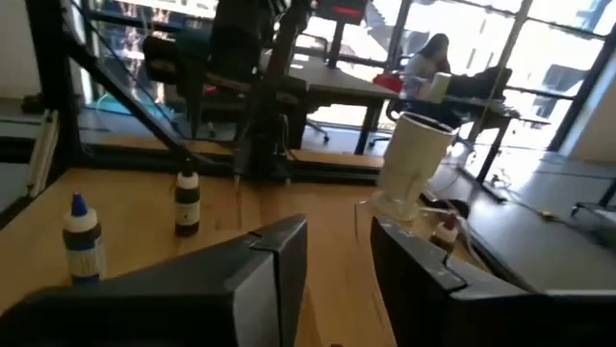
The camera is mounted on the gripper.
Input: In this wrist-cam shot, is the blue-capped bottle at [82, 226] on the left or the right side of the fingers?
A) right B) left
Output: B
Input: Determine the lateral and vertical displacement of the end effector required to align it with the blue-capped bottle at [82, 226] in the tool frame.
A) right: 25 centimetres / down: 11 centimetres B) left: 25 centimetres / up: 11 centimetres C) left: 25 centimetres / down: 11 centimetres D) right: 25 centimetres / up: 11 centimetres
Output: C
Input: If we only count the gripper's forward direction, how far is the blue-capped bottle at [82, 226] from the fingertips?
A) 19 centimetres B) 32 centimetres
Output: A
